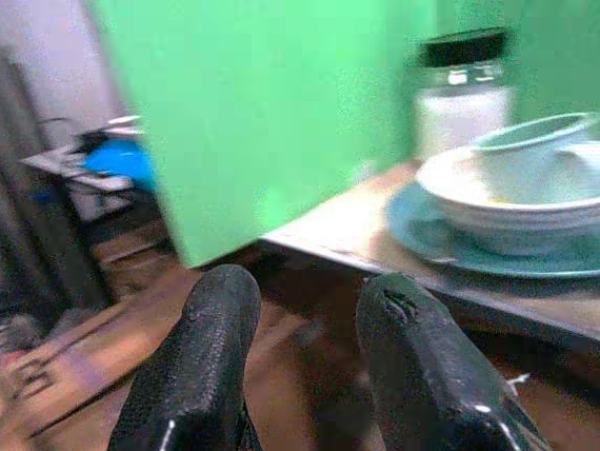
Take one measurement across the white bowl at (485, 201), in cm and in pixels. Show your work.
Actual span ~ 12.5 cm
Edges: (417, 177), (579, 234)
Apparent span = sqrt((579 - 417)**2 + (234 - 177)**2) = 172 px
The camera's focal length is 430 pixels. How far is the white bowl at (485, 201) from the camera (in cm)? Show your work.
Distance = focal length * actual span / apparent span = 430 * 12.5 / 172 = 31.2 cm
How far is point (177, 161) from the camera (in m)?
0.388
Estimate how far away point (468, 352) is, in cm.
6.6
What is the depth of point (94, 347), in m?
0.637
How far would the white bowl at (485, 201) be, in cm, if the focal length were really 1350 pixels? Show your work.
Distance = focal length * actual span / apparent span = 1350 * 12.5 / 172 = 98.1 cm
